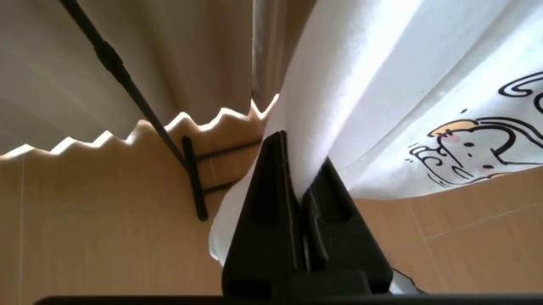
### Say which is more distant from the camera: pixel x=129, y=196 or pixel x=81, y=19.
pixel x=129, y=196

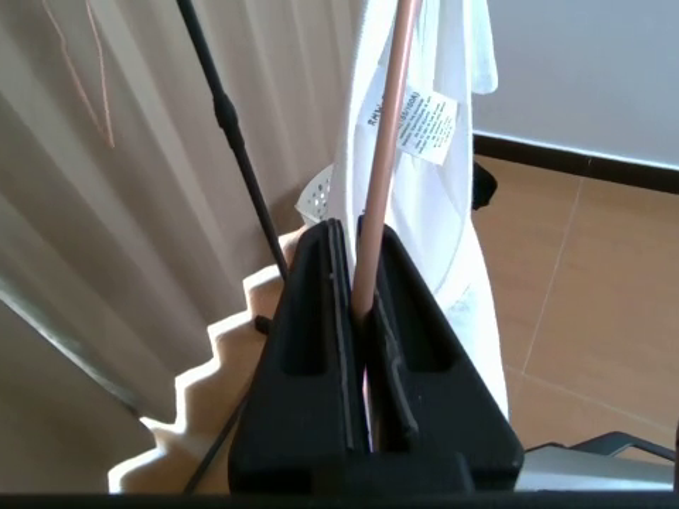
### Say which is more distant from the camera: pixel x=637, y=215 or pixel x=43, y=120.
pixel x=637, y=215

